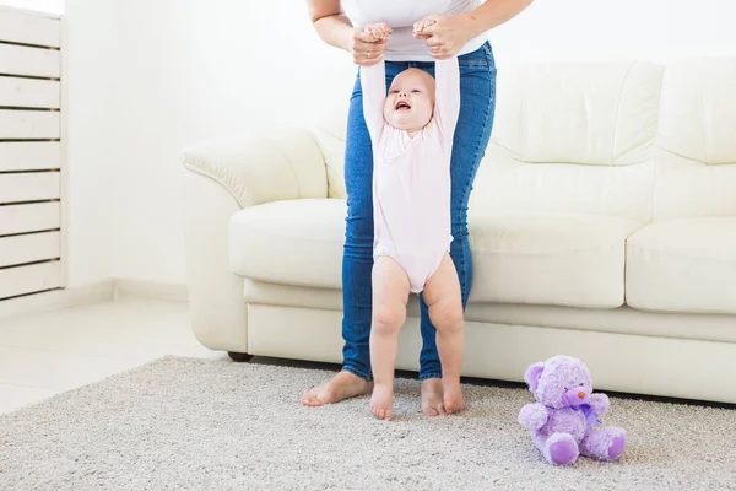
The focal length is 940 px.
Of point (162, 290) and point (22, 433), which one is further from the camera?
point (162, 290)

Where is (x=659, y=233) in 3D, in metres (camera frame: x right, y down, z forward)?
(0.62, -0.02, 2.02)

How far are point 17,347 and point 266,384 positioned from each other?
2.90 feet

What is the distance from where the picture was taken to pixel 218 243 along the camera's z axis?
2365 mm

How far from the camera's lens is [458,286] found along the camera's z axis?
1.90 m

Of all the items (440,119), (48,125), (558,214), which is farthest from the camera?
(48,125)

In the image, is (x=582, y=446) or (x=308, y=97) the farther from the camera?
(x=308, y=97)

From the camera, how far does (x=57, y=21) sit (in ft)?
10.3

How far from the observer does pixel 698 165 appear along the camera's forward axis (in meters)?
2.46

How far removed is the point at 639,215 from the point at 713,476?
40.4 inches

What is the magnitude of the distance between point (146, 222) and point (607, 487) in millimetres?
2309

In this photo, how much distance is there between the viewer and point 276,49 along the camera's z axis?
3213mm

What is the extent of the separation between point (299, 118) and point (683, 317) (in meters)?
1.62

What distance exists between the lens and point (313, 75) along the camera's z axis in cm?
317

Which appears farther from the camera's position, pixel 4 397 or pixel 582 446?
pixel 4 397

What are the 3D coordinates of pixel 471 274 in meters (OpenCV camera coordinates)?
(0.22, 0.06, 2.04)

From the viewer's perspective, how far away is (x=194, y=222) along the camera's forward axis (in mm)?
2387

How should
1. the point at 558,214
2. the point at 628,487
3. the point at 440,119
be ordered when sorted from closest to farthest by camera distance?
the point at 628,487 < the point at 440,119 < the point at 558,214

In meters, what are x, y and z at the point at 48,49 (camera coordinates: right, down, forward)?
(-1.05, -0.64, 3.11)

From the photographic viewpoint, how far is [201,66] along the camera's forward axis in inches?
130

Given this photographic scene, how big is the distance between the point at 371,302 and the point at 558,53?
1.23m

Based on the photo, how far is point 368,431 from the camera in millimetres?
1794

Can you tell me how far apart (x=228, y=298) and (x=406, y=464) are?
0.90 meters
